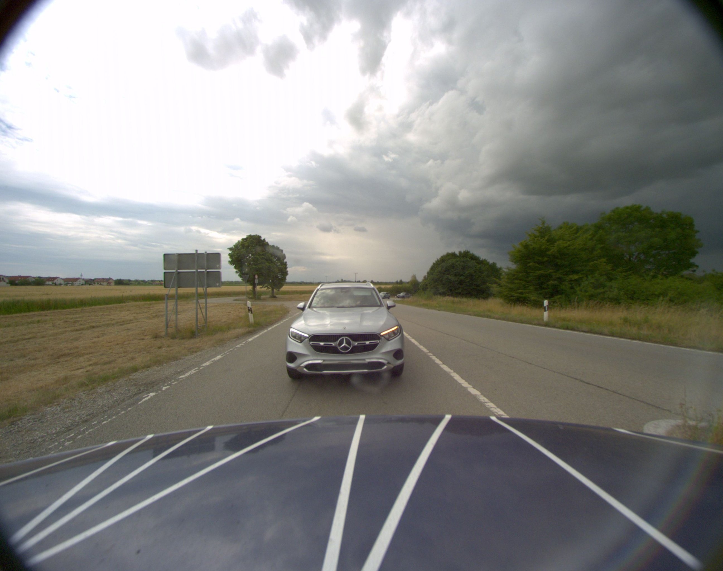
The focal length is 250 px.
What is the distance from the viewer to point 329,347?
11.5 ft

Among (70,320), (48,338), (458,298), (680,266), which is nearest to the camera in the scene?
(48,338)

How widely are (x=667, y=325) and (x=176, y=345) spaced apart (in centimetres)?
1758

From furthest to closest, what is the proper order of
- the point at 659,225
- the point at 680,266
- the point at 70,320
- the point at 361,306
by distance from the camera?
the point at 680,266, the point at 659,225, the point at 70,320, the point at 361,306

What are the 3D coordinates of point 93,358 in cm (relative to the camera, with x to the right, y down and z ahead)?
(-703, 184, 663)

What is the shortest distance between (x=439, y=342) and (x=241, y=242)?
2951 centimetres

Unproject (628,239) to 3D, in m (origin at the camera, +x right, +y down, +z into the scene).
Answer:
(19.42, -3.55, 18.54)

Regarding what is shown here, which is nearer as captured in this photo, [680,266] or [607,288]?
[607,288]

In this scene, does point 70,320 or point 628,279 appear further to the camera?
point 628,279

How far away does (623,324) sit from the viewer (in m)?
9.93

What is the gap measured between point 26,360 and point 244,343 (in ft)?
17.2

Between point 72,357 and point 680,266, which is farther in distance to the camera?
point 680,266

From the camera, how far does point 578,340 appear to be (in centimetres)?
818

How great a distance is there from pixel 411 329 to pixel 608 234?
71.6ft

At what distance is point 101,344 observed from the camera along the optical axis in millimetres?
8115

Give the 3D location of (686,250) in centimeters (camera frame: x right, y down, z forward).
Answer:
(2279, -266, 1790)

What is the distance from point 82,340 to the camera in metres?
8.91

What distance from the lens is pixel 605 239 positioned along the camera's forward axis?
1984 centimetres

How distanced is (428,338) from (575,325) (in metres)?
7.84

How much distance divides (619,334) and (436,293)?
2840 centimetres

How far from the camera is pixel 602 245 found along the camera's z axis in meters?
20.0

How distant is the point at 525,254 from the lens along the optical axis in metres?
18.5

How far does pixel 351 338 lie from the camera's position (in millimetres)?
3612
